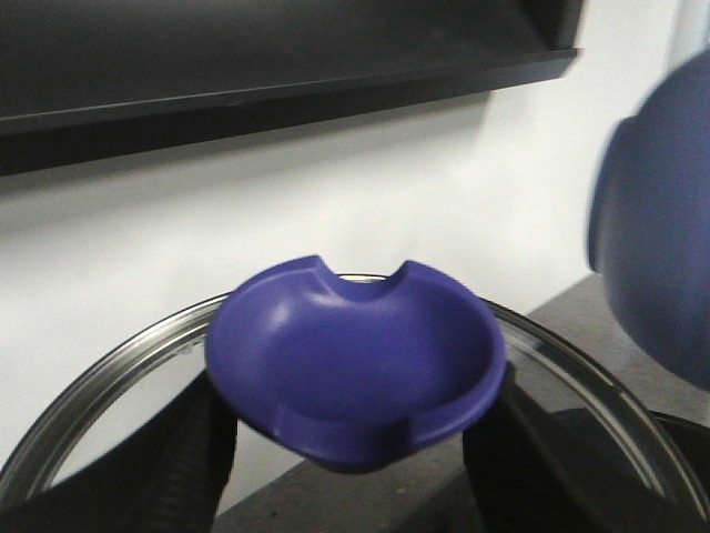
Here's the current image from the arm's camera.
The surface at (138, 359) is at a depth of 159 mm.
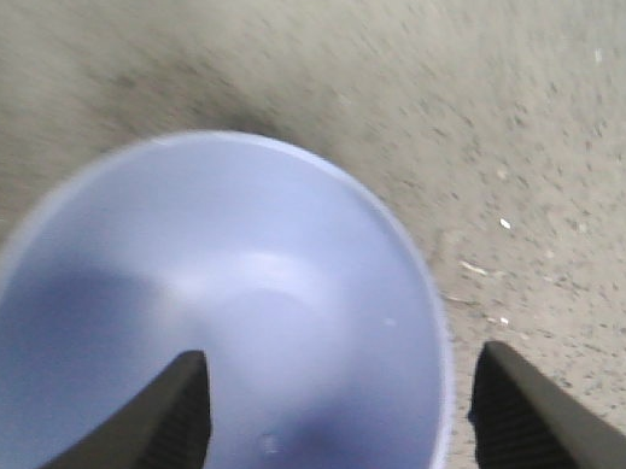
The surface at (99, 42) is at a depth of 298 mm.
